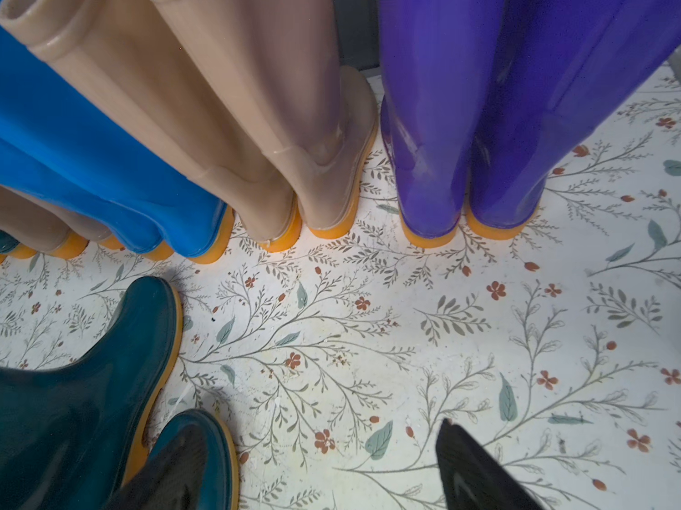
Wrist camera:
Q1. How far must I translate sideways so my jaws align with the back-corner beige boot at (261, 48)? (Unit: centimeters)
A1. 3.7 to the left

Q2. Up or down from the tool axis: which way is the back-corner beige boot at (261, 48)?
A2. up

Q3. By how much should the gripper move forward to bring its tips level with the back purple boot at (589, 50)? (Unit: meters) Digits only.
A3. 0.104

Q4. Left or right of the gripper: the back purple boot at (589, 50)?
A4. right

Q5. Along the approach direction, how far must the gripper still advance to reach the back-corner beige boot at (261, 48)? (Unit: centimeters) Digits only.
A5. 14.2

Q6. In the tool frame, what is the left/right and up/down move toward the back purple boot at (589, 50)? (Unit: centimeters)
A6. 11.9 to the right and 10.8 up

